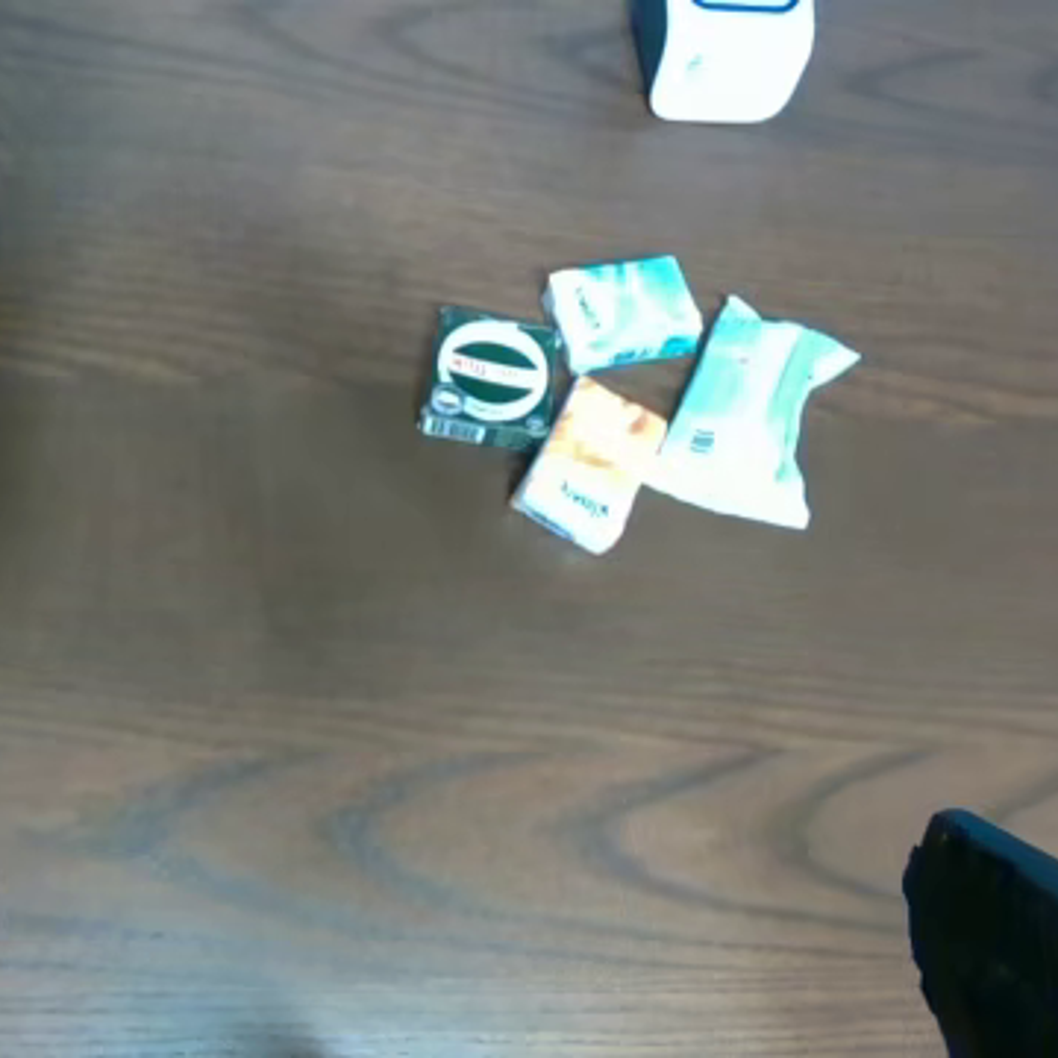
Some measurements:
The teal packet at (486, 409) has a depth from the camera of 47.2 centimetres.
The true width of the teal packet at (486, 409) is 6.0 centimetres.
